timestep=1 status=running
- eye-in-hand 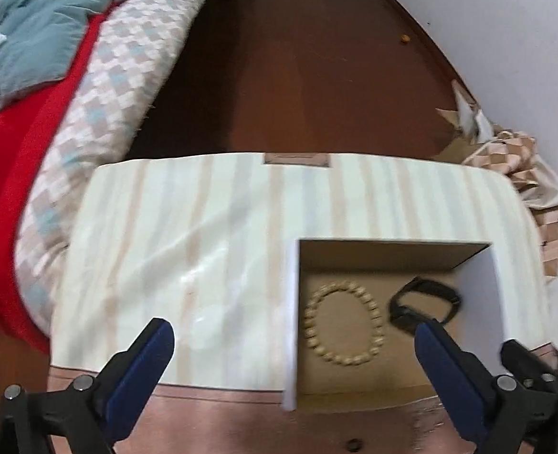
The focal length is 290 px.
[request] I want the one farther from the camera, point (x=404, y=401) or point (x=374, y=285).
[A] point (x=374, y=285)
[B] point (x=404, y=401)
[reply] [A]
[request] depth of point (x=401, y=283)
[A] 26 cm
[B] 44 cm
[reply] [A]
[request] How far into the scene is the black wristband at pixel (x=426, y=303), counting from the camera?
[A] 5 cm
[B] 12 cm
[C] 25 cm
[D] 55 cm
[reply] [C]
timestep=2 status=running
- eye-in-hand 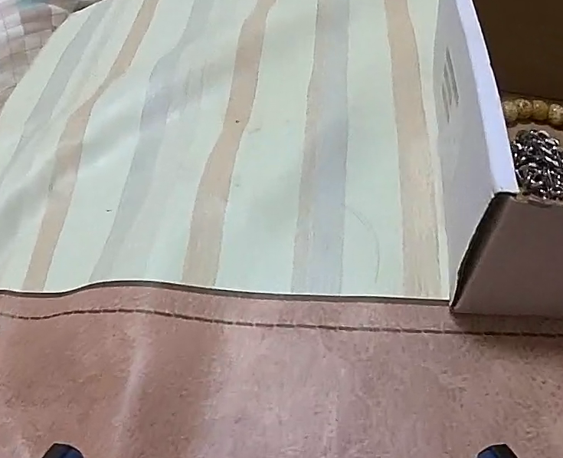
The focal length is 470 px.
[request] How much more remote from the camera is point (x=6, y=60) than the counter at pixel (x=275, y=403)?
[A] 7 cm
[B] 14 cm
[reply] [B]
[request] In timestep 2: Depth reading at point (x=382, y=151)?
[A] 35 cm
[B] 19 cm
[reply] [B]
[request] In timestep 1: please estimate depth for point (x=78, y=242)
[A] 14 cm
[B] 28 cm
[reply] [B]
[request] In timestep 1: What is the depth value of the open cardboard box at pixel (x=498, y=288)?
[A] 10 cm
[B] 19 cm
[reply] [B]
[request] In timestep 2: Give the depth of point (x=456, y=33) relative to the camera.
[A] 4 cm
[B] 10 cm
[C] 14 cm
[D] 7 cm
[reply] [C]
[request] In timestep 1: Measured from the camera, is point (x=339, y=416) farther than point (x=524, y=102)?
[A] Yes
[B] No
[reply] [B]
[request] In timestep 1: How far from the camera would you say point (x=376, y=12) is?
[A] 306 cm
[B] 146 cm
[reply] [B]
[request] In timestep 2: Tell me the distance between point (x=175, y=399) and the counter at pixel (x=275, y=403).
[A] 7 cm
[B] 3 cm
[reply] [B]
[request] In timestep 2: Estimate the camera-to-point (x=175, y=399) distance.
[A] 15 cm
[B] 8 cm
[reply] [A]
